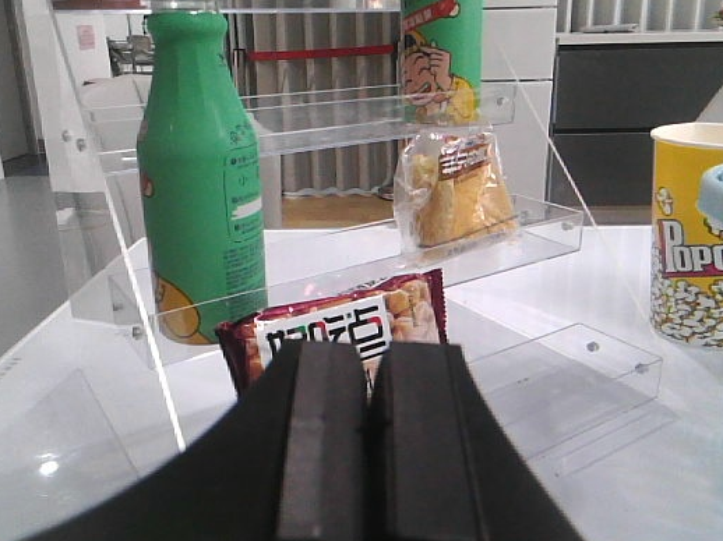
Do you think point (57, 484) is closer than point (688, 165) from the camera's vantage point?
Yes

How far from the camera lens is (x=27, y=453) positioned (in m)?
0.476

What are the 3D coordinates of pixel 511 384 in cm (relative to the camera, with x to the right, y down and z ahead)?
(11.8, 8.9, 54.3)

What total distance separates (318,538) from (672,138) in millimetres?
556

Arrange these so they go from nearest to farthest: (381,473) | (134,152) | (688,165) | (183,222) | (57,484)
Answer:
(381,473) < (183,222) < (134,152) < (57,484) < (688,165)

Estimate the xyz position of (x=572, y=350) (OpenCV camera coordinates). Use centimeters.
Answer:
(18.2, 6.9, 59.2)

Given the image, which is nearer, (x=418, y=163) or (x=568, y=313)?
(x=418, y=163)

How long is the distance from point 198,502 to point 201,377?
51.7 cm

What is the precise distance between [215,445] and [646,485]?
0.406m

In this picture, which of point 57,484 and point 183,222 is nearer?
point 183,222

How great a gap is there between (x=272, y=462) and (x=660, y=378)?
0.527 m

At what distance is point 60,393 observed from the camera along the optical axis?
1.803 feet

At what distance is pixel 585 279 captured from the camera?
2.461 feet

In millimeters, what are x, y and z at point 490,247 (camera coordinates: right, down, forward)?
(95, -17, 500)

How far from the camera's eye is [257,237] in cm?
39.4

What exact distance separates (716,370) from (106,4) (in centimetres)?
53.2

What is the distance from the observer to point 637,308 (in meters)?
0.667

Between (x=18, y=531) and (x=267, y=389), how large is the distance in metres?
0.380

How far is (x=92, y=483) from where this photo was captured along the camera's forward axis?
44.4cm

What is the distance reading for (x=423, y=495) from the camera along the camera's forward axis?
0.249 feet

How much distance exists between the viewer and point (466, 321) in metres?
0.657

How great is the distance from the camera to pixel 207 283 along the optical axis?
1.243ft

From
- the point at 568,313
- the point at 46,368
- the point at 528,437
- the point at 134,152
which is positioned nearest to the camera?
the point at 134,152
